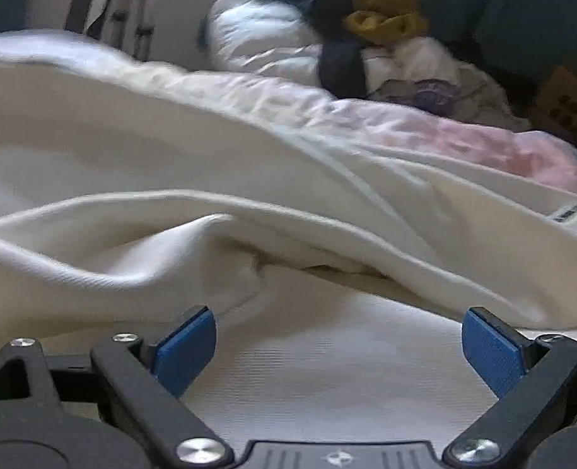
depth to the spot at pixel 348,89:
102.4 centimeters.
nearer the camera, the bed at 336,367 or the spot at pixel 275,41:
The bed at 336,367.
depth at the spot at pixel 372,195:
30.5 centimeters.
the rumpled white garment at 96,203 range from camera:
20.8 centimeters.
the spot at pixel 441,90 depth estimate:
105.5 centimeters.
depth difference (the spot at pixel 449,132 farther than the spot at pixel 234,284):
30.9 centimeters.
